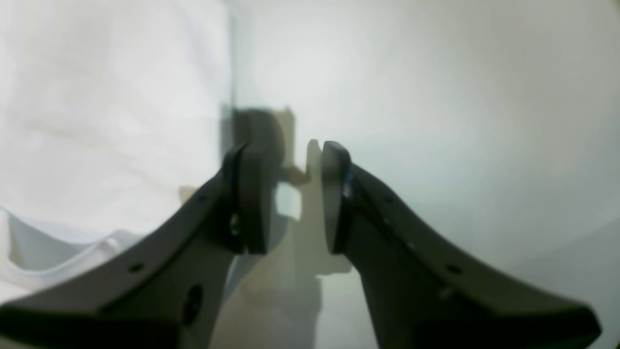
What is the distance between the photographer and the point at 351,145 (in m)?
0.153

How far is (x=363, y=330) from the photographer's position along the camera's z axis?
192mm

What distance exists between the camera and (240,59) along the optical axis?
136mm

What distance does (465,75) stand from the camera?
0.149 meters

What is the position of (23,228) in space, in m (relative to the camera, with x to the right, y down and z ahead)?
(-0.166, 0.031, 0.150)

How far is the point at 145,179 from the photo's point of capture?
0.149m

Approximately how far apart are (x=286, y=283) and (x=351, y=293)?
45 mm

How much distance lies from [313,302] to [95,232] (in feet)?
0.462

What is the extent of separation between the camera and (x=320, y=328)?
18.9 cm

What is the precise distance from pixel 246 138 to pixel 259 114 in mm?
15

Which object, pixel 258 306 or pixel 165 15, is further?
pixel 258 306

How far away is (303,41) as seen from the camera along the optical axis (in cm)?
13.7

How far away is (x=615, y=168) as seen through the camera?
0.171 meters

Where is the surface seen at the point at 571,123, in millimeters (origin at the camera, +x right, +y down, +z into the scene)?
(161, -32, 162)

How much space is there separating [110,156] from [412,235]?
0.514ft

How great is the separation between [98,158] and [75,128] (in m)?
0.018

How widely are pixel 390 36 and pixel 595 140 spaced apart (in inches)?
5.91

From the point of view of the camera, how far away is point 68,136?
5.44 inches

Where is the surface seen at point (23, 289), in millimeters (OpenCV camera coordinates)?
(-176, 70, 159)
